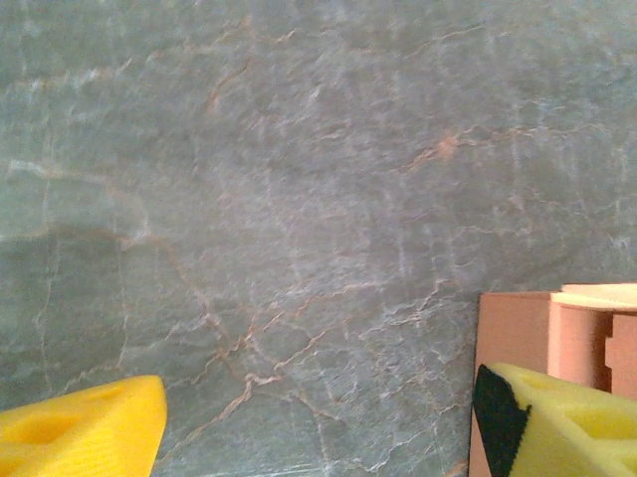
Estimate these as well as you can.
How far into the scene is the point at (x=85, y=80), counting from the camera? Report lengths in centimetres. Approx. 12.3cm
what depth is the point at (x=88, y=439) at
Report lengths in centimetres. Approx. 6.3cm
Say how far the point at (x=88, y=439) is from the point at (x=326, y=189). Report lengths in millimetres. Approx. 125mm
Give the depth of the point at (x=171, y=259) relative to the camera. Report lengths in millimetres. Approx. 134mm
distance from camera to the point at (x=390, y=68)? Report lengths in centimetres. Approx. 19.0cm
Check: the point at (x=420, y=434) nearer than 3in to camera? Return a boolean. False
